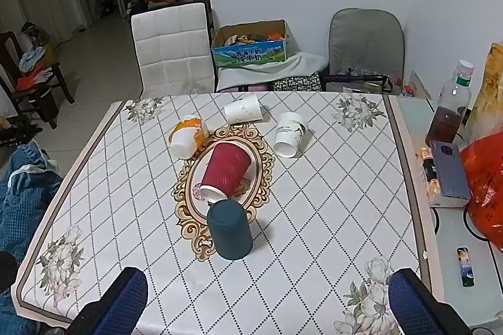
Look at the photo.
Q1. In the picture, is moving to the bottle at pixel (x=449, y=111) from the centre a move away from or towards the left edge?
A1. away from

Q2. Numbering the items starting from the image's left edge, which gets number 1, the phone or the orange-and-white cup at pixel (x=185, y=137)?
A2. the orange-and-white cup

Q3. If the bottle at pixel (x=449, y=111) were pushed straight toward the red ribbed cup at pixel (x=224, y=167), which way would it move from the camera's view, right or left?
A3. left

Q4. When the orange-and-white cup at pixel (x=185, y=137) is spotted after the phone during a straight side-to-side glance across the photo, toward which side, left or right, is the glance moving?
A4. left

